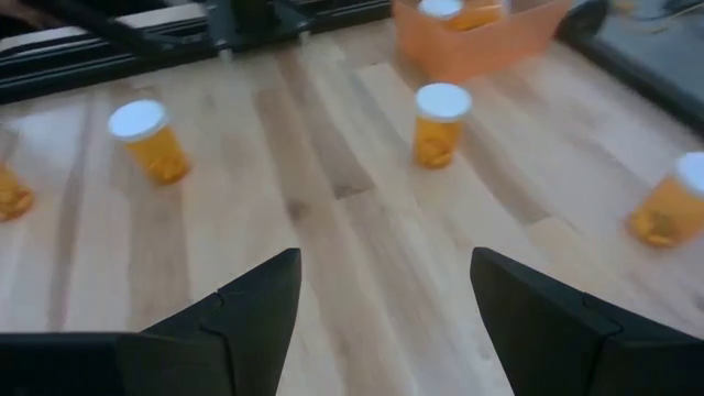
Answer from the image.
**Scanning sideways across the image, starting from which edge, right or left, would the round white cap at (x=690, y=163) turn up sooner?**
right

**Moving the round white cap at (x=690, y=163) away from the photo's centre by pushing: which side is the pusher on, right or left?**
left

